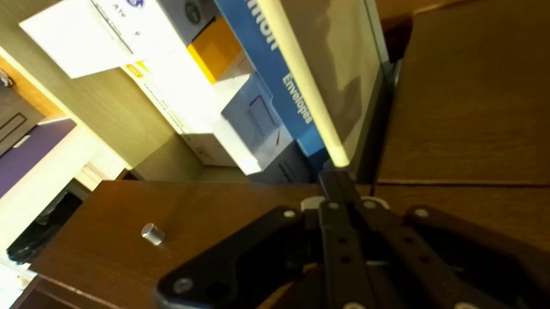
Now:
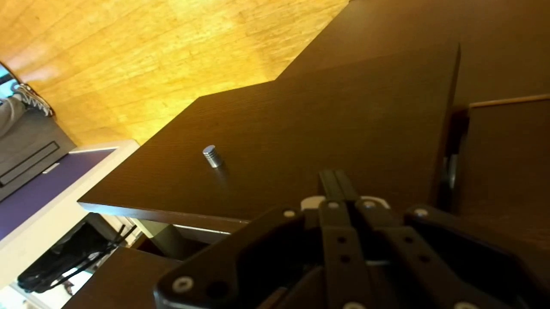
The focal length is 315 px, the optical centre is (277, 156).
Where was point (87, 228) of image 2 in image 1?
[69, 198]
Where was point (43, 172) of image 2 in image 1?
[14, 146]
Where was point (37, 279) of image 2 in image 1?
[27, 251]
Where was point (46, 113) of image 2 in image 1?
[5, 83]
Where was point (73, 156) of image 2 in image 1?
[43, 127]
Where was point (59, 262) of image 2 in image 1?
[47, 232]
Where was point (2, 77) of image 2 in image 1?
out of view
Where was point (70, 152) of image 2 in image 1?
[39, 123]
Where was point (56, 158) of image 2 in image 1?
[25, 130]
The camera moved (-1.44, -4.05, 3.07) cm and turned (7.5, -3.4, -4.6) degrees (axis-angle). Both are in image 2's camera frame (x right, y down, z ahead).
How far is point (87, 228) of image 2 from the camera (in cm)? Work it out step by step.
Match in image 1: (69, 198)
Lens distortion: small
With the camera's turn undone = (69, 198) rotated by (-7.5, 3.4, 4.6) degrees = (86, 222)
Disparity in y = 222 − 228 = -6 px, too small to triangulate
Estimated depth ≈ 245.1 cm
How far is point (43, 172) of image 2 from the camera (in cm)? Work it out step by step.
Match in image 1: (14, 146)
Lens distortion: small
With the camera's turn undone = (14, 146) rotated by (-7.5, 3.4, 4.6) degrees = (44, 167)
Disparity in y = 167 − 172 = -5 px, too small to triangulate
Estimated depth ≈ 299.4 cm
